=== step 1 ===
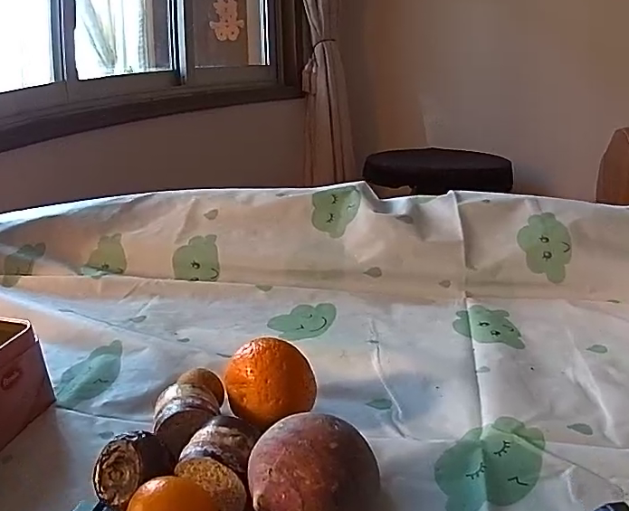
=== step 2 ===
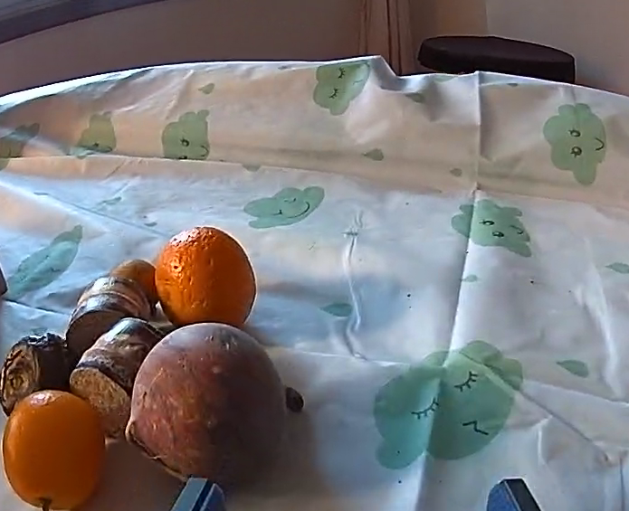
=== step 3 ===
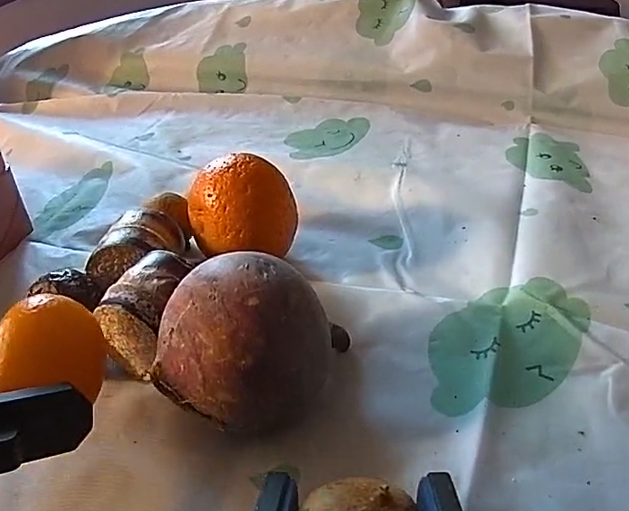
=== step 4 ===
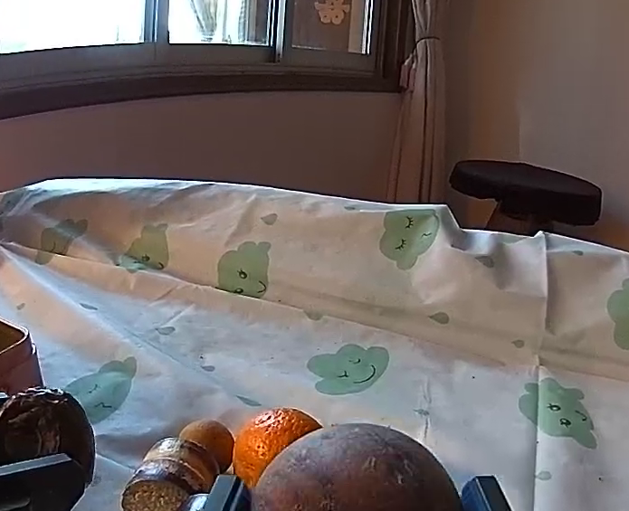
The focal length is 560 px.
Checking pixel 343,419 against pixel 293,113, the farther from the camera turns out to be pixel 293,113.
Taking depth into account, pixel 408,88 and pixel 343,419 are 2.21 m apart.
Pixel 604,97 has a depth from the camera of 2.08 m.
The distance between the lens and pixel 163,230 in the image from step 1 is 0.48 m.
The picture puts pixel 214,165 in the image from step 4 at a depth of 1.67 m.
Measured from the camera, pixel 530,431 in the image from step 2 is 0.17 m away.
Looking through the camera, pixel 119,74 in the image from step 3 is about 0.43 m away.
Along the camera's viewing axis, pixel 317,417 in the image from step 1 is 0.19 m out.
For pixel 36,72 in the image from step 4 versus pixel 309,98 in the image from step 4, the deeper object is pixel 309,98 in the image from step 4.
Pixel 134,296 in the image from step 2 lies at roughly 0.22 m from the camera.
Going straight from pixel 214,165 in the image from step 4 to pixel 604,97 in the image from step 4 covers 1.63 m.
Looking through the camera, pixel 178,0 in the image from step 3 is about 1.44 m away.
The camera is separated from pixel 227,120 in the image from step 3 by 0.36 m.
